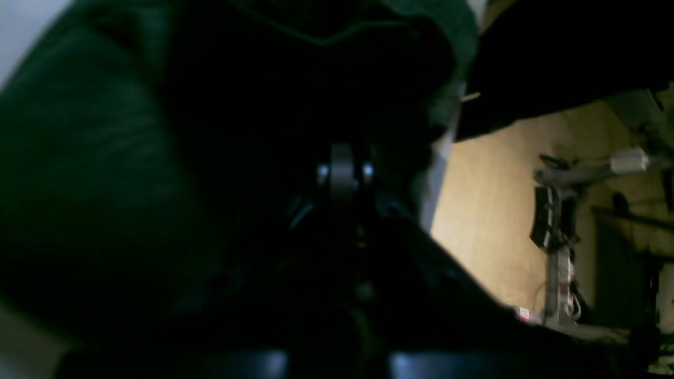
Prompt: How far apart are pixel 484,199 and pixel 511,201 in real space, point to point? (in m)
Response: 0.264

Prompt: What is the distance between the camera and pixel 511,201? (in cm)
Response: 169.6

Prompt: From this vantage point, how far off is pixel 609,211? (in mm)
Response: 2190

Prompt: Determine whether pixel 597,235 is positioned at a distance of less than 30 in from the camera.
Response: Nope.

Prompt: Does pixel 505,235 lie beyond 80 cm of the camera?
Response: Yep.

